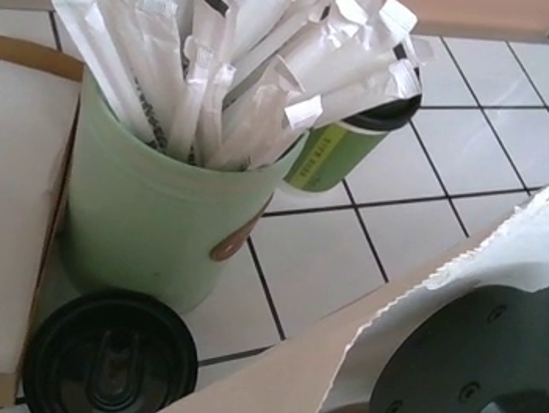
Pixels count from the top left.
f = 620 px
the surface at (x=307, y=75) depth: 11 inches
range to the surface at (x=136, y=102): 10 inches
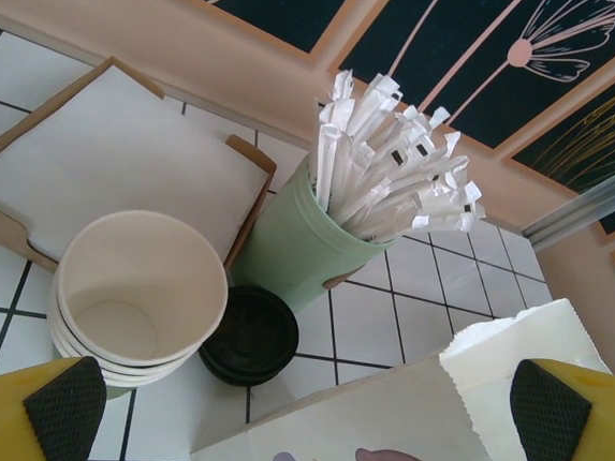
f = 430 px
the surface at (x=571, y=373) depth: 3 inches
range to the surface at (x=357, y=252): 14 inches
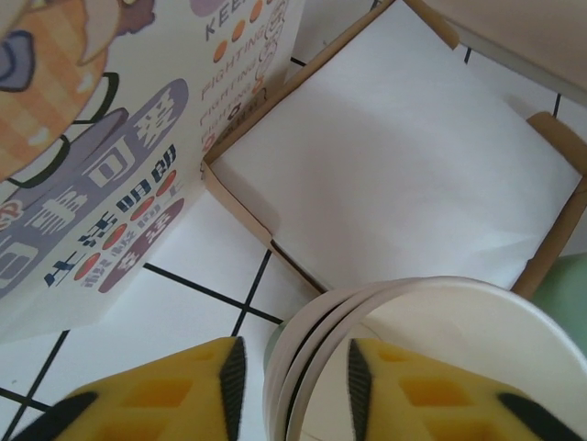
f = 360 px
the surface at (x=65, y=299) depth: 6 inches
range to the surface at (x=204, y=208): 10 inches
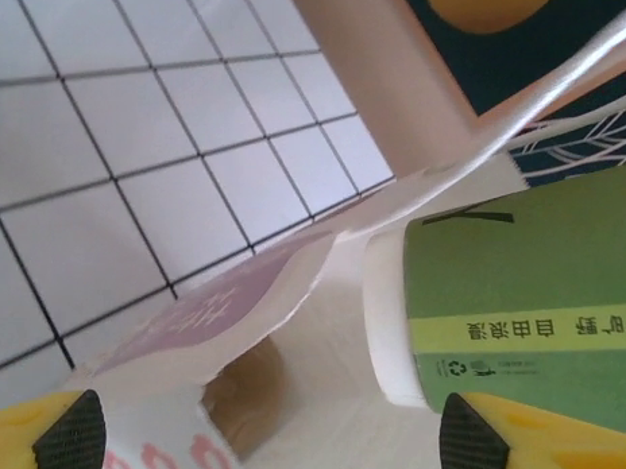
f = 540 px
the surface at (x=208, y=239) depth: 19 inches
range to the surface at (x=417, y=78): 29 inches
